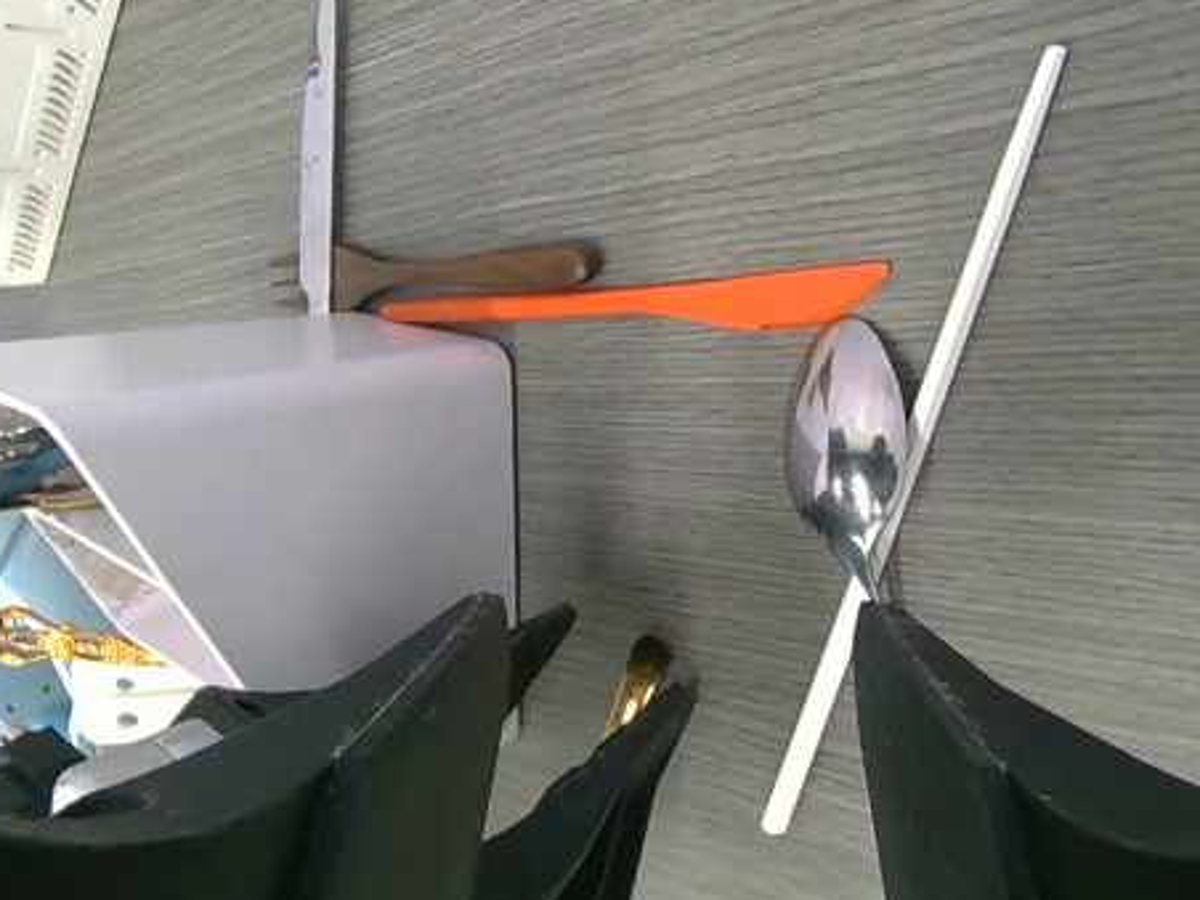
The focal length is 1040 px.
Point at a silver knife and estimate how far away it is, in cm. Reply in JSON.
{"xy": [322, 65], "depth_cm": 34.4}
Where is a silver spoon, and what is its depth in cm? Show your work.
Position in the image: (845, 423)
Endpoints: (845, 319), (845, 566)
Apparent size = 566 - 319 = 247 px
True size ≈ 5.8 cm
Depth = focal length · true size / apparent size = 1040 · 5.8 / 247 = 24.4 cm
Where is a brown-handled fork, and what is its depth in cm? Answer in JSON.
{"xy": [540, 266], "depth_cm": 29.6}
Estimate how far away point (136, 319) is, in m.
0.48
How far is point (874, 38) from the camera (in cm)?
22.5
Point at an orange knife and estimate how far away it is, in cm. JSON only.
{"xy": [781, 298], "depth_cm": 25.4}
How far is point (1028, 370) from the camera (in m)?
0.22
